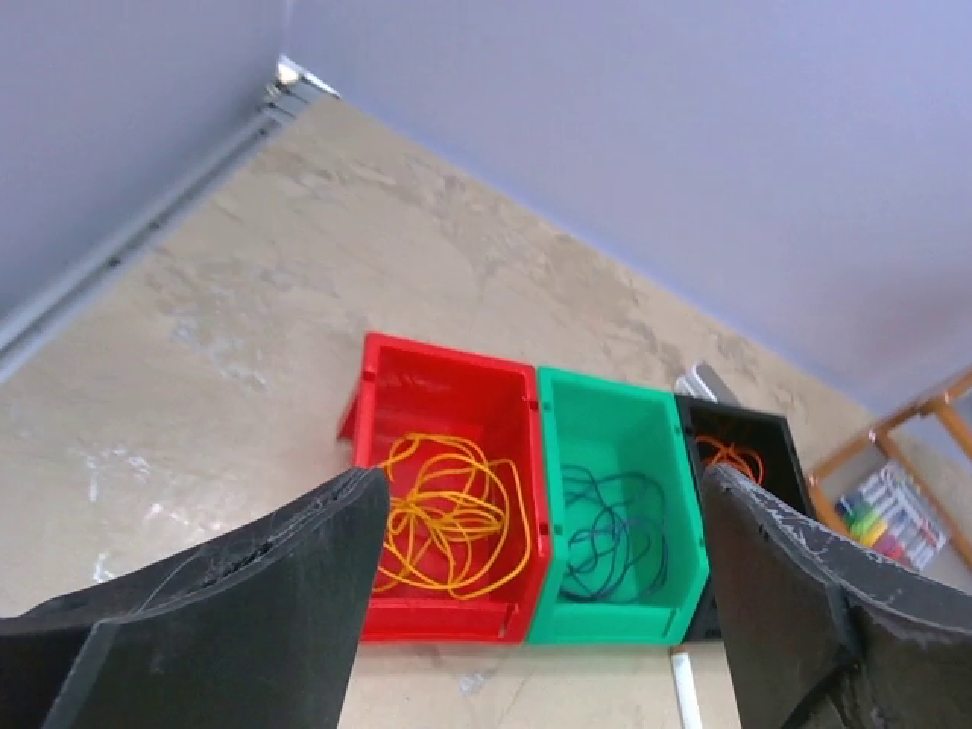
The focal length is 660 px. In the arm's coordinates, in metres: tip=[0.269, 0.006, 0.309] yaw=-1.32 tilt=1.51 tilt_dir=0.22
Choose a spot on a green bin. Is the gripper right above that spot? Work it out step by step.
Green bin: pixel (631, 565)
Going straight down, the gripper lands at: (311, 720)
Offset right in the image ≈ 0.207 m
Offset up in the image ≈ 0.123 m
Image right, in the arm's axes = (cos(yaw), sin(yaw)) = (cos(-1.32), sin(-1.32)) = (0.248, -0.969)
Image up, in the arm's axes = (-sin(yaw), cos(yaw)) = (0.969, 0.248)
Move = offset right × image right + offset up × image up = 0.207 × (0.248, -0.969) + 0.123 × (0.969, 0.248) = (0.171, -0.170) m
New position = tip + move = (0.269, 0.006) + (0.171, -0.170) = (0.440, -0.164) m
Distance to move = √(0.171² + (-0.170)²) = 0.241 m
Lined up (within 0.02 m)? 0.241 ≥ 0.02, so no
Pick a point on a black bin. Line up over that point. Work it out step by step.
Black bin: pixel (747, 429)
Going straight down, the gripper lands at: (311, 720)
Offset right in the image ≈ 0.296 m
Offset up in the image ≈ 0.240 m
Image right, in the arm's axes = (cos(yaw), sin(yaw)) = (cos(-1.32), sin(-1.32)) = (0.248, -0.969)
Image up, in the arm's axes = (-sin(yaw), cos(yaw)) = (0.969, 0.248)
Move = offset right × image right + offset up × image up = 0.296 × (0.248, -0.969) + 0.240 × (0.969, 0.248) = (0.306, -0.227) m
New position = tip + move = (0.269, 0.006) + (0.306, -0.227) = (0.575, -0.221) m
Distance to move = √(0.306² + (-0.227)²) = 0.381 m
Lined up to begin with (within 0.02 m)? 0.381 ≥ 0.02, so no
